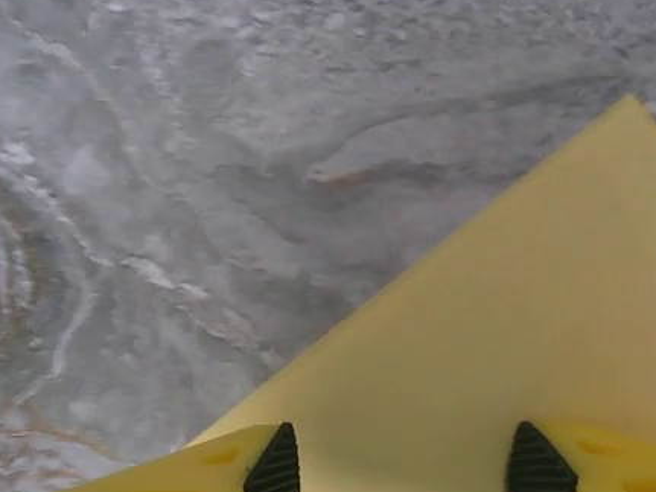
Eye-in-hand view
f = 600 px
The distance separating the paper @ (585, 316) from the fingertips is 3.4 cm.
